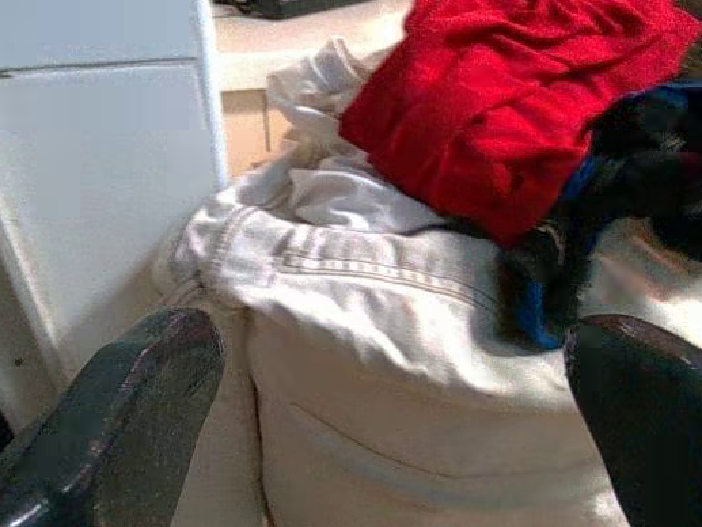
Estimate how far from the lens the surface at column 562, row 507 is.
A. 309 millimeters
B. 172 millimeters
A
Is the surface at column 534, row 121 more than 110 millimeters from where the picture was taken?
A. Yes
B. No
A
Compute the depth difference, the surface at column 291, row 106 minus the surface at column 201, row 265.
A. 96 millimeters
B. 53 millimeters
B
Give the depth of the surface at column 243, row 261 relative to the camera.
A. 41 millimeters
B. 256 millimeters
C. 76 millimeters
D. 140 millimeters
B
Tell me the distance from the viewpoint to the surface at column 268, row 235.
A. 155 millimeters
B. 267 millimeters
C. 90 millimeters
D. 52 millimeters
B
